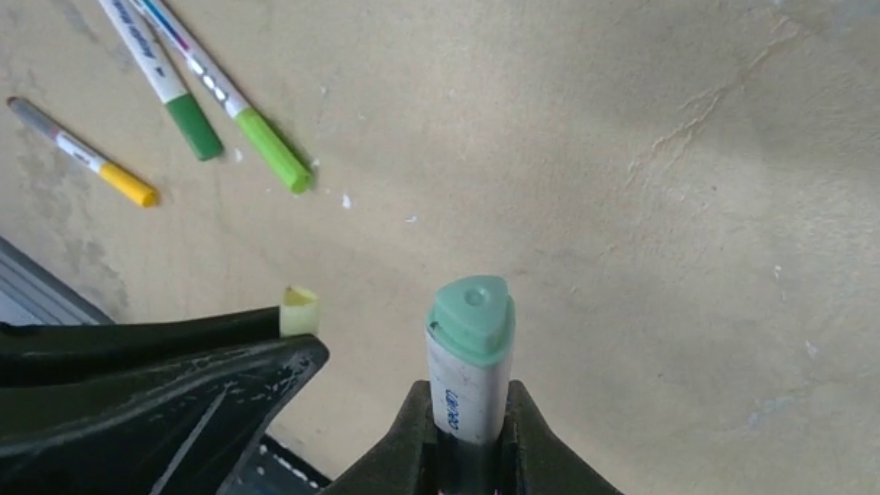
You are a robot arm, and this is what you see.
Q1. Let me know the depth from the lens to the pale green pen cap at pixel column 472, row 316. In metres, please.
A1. Maybe 0.090 metres.

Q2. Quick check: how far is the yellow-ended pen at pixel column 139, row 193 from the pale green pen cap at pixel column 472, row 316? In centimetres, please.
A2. It's about 34.6 centimetres.

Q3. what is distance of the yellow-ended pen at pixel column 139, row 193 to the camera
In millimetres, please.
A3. Its depth is about 363 millimetres.

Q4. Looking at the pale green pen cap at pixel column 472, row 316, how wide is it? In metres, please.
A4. 0.013 metres

